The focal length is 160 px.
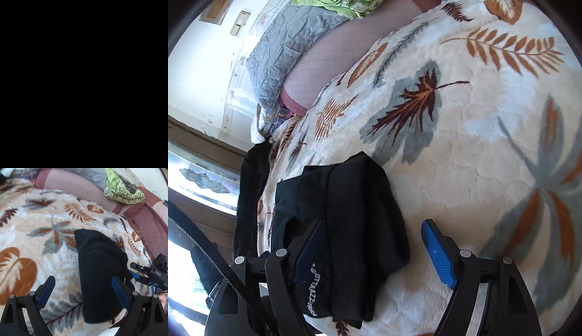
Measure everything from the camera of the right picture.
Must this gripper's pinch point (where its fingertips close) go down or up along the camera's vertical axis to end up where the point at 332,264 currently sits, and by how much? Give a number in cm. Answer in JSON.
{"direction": "down", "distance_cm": 3.9}

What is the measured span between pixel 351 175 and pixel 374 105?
5.62 inches

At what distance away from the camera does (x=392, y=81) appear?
216 mm

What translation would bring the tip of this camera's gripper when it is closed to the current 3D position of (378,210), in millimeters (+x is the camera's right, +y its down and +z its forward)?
(4, -10, 1)

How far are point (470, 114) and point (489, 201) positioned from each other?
78mm

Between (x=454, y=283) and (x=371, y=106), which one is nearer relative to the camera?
(x=454, y=283)

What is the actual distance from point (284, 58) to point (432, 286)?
28.76 inches

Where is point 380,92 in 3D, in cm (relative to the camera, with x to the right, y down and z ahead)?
(1.2, -13.8, 23.0)

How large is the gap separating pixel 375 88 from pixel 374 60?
5.45 inches

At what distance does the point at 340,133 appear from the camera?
0.273 m

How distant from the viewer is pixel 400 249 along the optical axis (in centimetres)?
11.3

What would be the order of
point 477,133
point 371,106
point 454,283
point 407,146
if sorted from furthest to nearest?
point 371,106, point 407,146, point 477,133, point 454,283

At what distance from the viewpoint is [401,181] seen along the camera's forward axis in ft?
0.487

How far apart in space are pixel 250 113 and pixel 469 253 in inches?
56.06

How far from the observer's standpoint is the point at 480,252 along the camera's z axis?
79 millimetres

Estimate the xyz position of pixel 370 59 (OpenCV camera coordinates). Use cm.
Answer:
(-0.7, -30.4, 32.7)

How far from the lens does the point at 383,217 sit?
0.413ft

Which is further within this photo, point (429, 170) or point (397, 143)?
point (397, 143)

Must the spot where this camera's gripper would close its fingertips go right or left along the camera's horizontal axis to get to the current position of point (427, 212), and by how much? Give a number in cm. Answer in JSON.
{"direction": "right", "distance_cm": 4.2}

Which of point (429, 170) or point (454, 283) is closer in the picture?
point (454, 283)

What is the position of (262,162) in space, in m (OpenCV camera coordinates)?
(-0.619, -0.091, 0.740)

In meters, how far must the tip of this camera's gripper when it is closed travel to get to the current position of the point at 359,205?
0.019

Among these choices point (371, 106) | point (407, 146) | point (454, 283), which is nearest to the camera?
point (454, 283)

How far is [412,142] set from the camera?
0.154 meters

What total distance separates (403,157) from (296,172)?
0.313 m

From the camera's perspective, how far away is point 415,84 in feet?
0.584

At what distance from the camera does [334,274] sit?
0.118 m
